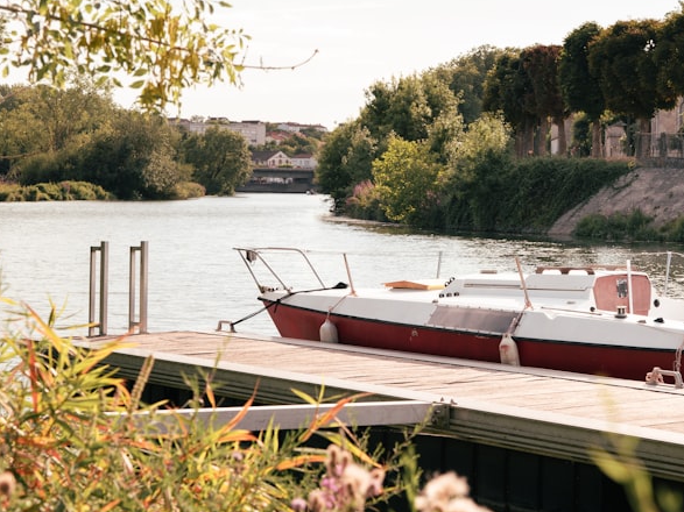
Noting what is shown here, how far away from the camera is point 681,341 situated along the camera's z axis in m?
13.2

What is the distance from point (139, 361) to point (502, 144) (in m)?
53.4

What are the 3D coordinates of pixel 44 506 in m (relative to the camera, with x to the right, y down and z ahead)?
(-0.88, 0.74, 3.89)

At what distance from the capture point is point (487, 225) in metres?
62.9

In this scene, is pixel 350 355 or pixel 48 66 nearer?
pixel 48 66

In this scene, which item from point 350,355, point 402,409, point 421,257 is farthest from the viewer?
point 421,257

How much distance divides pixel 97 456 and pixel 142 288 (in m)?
13.1

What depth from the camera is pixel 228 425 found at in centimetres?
482

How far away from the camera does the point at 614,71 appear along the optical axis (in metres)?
63.0

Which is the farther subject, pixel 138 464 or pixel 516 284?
pixel 516 284

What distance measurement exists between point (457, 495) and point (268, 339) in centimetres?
1333

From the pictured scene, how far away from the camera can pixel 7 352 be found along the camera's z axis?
5.04m

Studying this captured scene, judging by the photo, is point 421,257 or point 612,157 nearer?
point 421,257

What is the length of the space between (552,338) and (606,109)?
56.8 m

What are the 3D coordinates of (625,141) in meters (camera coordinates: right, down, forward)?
(14.16, -5.74, 64.08)

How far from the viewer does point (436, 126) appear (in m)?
73.7

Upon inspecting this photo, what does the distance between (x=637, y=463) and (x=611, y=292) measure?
607cm

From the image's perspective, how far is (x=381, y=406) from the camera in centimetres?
988

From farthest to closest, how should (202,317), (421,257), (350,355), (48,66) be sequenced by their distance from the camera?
(421,257) → (202,317) → (350,355) → (48,66)

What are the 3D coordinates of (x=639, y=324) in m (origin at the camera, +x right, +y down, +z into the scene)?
(3.14, 0.72, 13.57)

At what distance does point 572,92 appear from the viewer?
67.5 m

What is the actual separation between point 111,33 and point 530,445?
5274 millimetres

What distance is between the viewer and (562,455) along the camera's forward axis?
946 centimetres
